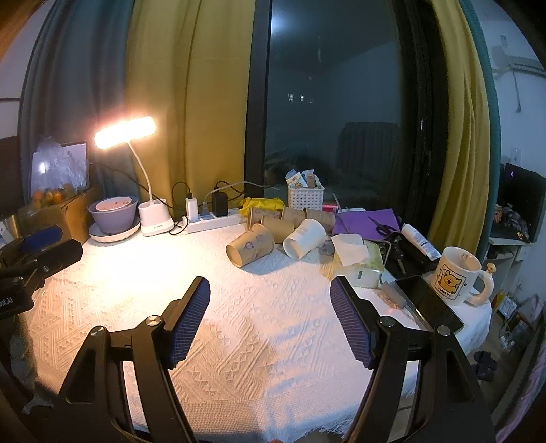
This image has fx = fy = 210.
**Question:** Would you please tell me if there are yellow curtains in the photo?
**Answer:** Yes, there are yellow curtains beside the window.

**Question:** Which is closer to where the photo was taken from, the spot at pixel column 208, row 83 or the phone at column 428, row 303?
**Answer:** the phone at column 428, row 303

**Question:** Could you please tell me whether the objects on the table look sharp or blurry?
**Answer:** The objects on the table look mostly sharp and clear.

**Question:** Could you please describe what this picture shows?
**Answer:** A robot's dark gripper fingers reach toward a white-covered table holding a lamp, cups, a mug and assorted items, with curtains and a dark window behind it.

